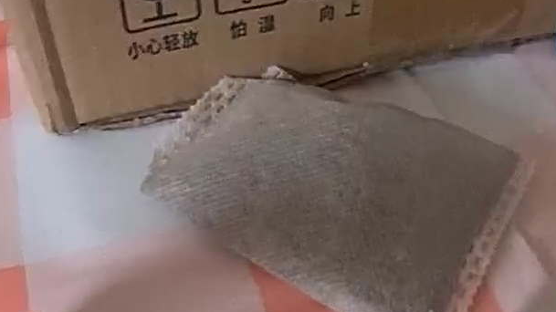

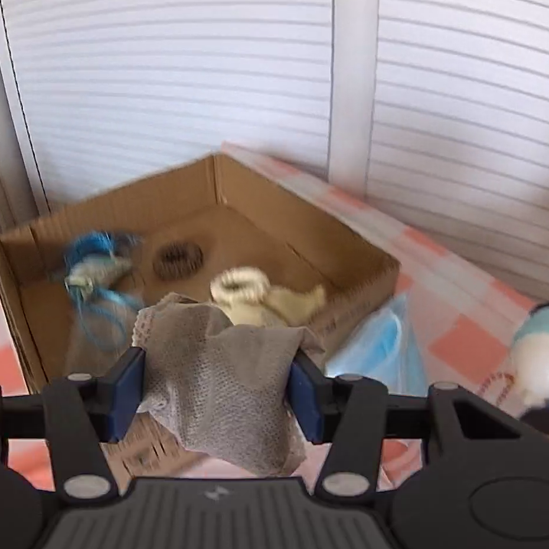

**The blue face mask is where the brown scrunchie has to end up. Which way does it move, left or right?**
Right.

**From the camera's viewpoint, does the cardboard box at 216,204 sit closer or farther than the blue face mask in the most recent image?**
Farther.

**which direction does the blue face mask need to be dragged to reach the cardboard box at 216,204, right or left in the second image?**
Left.

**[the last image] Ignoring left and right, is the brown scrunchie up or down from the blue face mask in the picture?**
Up.

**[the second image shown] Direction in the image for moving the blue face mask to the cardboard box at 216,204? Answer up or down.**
Up.

